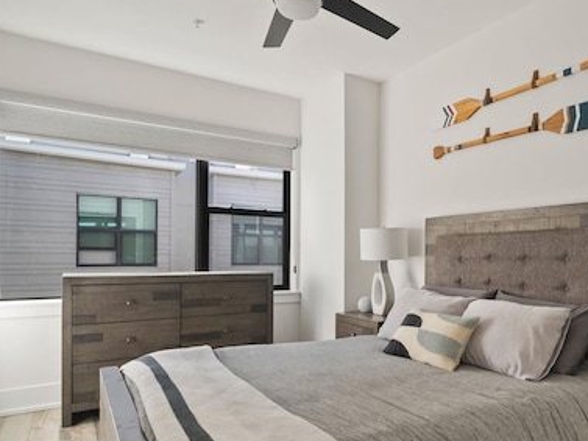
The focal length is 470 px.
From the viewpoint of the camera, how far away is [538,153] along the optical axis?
8.63 feet

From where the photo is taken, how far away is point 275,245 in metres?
4.85

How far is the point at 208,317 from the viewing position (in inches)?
145

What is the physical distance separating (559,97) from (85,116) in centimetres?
338

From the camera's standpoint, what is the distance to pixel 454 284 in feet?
9.72

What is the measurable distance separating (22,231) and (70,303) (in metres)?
1.00

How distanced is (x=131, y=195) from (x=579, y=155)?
3.56 metres

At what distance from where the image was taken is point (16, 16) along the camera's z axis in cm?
351

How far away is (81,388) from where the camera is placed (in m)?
3.32

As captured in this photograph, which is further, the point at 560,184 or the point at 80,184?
the point at 80,184

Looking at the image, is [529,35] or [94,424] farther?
[94,424]

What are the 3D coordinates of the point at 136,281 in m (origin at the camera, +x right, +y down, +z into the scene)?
(-1.08, 0.44, 3.50)

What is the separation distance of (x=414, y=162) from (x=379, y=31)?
4.45 ft

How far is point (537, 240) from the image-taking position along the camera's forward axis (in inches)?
95.5

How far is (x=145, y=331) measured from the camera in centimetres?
351

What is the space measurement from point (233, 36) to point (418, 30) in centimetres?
129

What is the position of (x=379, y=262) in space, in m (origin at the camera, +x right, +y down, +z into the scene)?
(0.70, 0.34, 3.66)

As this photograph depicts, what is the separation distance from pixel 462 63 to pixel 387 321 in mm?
1901

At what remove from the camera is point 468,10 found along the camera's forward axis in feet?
9.45

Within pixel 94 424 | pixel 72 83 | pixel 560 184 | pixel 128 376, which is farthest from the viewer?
pixel 72 83

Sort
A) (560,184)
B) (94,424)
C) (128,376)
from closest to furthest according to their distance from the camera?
1. (128,376)
2. (560,184)
3. (94,424)

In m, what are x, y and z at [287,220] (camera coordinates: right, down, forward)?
(-0.03, 0.01, 4.84)

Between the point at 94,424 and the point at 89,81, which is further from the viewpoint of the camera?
the point at 89,81
